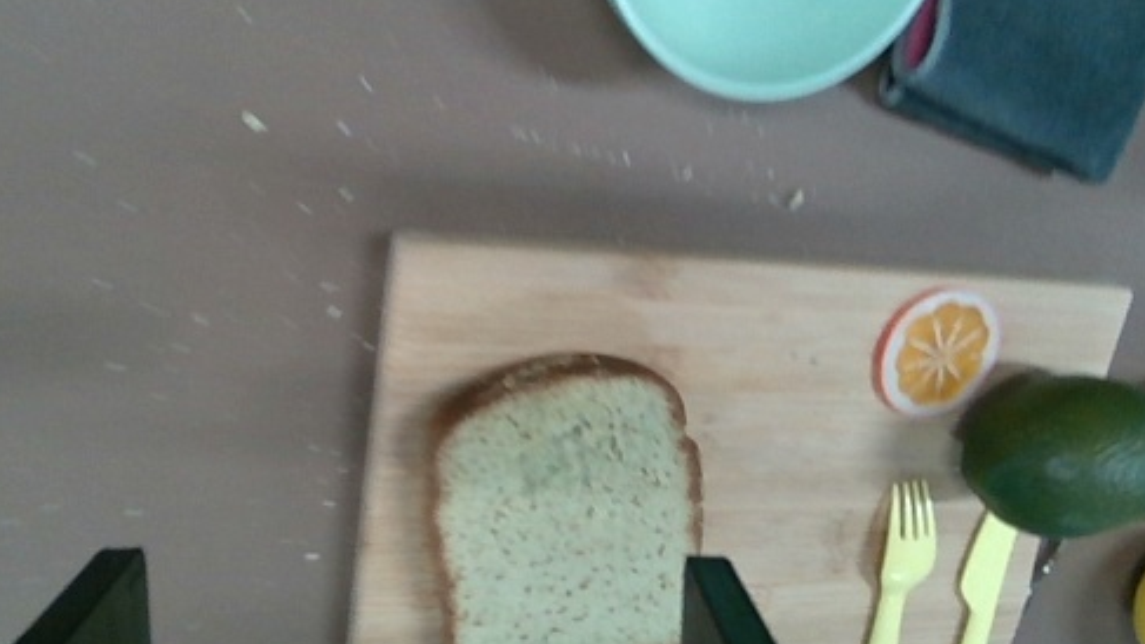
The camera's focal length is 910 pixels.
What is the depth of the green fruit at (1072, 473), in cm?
35.8
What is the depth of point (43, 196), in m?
0.302
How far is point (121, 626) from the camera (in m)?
0.140
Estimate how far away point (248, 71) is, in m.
0.305
